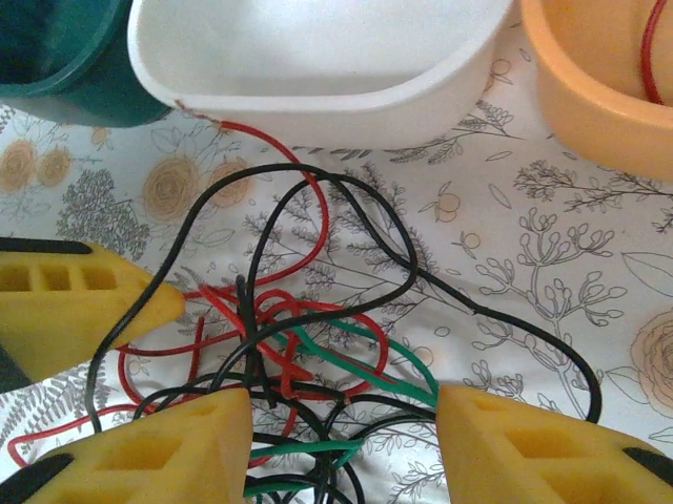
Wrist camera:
nearer the camera, the point at (409, 173) or the point at (253, 164) ... the point at (409, 173)
deeper object, the point at (301, 298) vs the point at (489, 60) ... the point at (301, 298)
camera range to the point at (644, 19) ... 7 inches
farther from lens, the point at (204, 113) or the point at (176, 449) ... the point at (204, 113)
